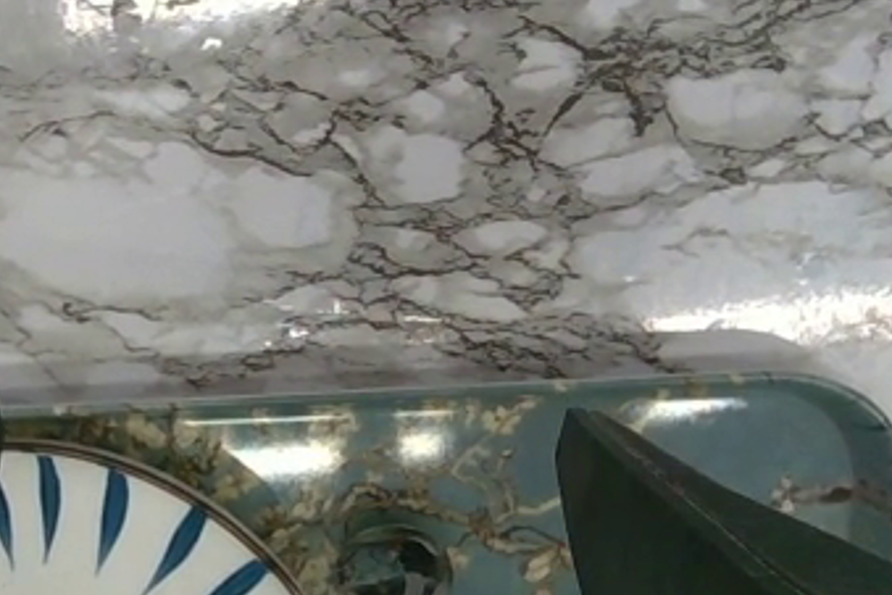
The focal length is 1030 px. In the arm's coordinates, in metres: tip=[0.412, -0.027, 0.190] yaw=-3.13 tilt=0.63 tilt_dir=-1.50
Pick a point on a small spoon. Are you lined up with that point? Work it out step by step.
Small spoon: pixel (390, 572)
Where the gripper would land if lowered vertically: (316, 227)
Offset right in the image ≈ 0.023 m
Offset up in the image ≈ -0.100 m
Image right, in the arm's axes = (cos(yaw), sin(yaw)) = (cos(-3.13), sin(-3.13)) = (-1.000, -0.012)
Image up, in the arm's axes = (-sin(yaw), cos(yaw)) = (0.012, -1.000)
Move = offset right × image right + offset up × image up = 0.023 × (-1.000, -0.012) + (-0.100) × (0.012, -1.000) = (-0.024, 0.100) m
Target = tip + move = (0.412, -0.027) + (-0.024, 0.100) = (0.388, 0.073) m
Length of the move = √((-0.024)² + 0.100²) = 0.103 m
Lined up (within 0.02 m)? 0.103 ≥ 0.02, so no
